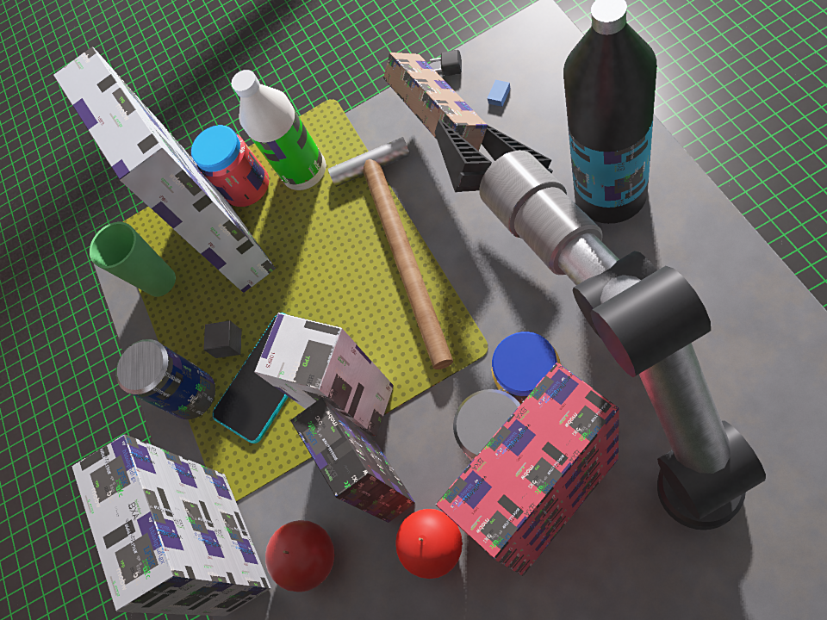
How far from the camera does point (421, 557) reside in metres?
0.767

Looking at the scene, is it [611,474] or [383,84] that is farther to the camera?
[383,84]

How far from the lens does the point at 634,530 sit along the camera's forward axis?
30.98 inches

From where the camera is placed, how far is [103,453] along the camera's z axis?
72.7 cm

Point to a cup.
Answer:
(136, 263)

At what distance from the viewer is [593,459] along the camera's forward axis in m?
0.689

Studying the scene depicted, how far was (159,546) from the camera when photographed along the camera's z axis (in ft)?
2.221

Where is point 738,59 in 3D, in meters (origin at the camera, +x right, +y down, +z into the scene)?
(0.720, -0.554, 1.681)

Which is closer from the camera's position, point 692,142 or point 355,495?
point 355,495

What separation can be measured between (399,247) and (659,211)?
1.047 feet

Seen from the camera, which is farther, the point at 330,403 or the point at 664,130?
the point at 664,130

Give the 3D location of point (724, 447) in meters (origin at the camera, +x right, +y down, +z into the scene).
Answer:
(0.268, 0.118, 0.654)

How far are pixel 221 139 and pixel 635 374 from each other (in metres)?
0.638

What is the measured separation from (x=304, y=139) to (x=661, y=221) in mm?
460

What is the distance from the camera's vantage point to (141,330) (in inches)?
40.59

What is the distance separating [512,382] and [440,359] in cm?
13.1

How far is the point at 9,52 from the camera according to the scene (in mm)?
2291

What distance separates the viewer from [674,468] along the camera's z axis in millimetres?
671
